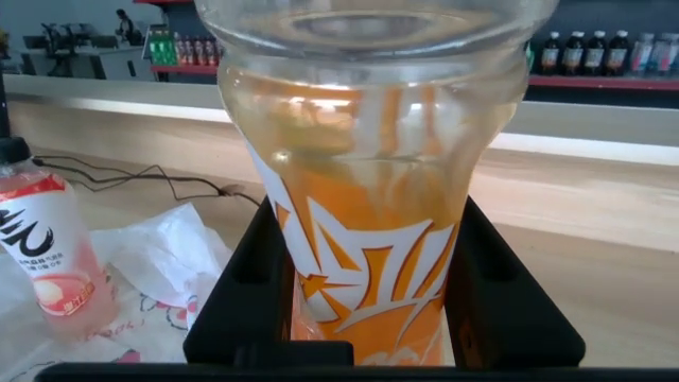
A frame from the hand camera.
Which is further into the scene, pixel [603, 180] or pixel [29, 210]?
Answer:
Pixel [603, 180].
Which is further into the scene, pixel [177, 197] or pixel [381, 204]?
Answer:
Pixel [177, 197].
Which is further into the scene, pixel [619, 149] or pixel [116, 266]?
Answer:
Pixel [116, 266].
